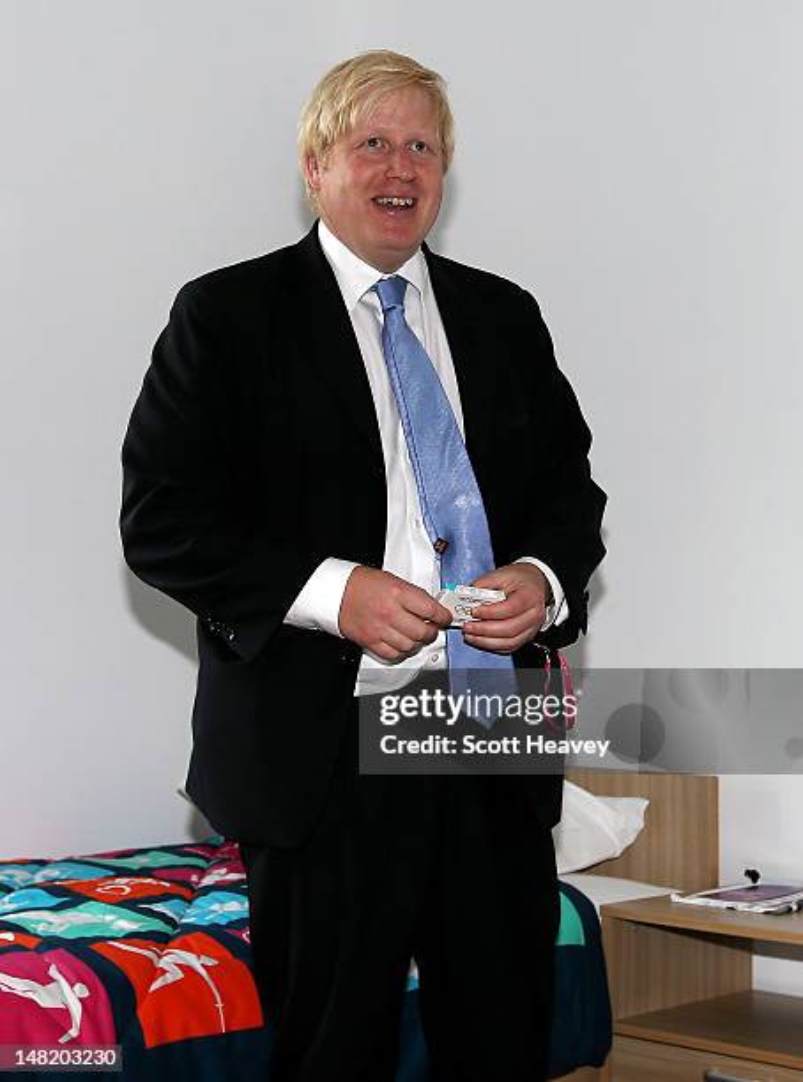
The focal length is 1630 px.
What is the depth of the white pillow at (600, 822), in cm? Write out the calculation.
Endpoints: (554, 829), (643, 829)
Real span ≈ 16.6 cm
Span in the image = 643 − 554 = 89 px
Depth = focal length × real span / span in the image = 1630 × 16.6 / 89 = 304.0 cm
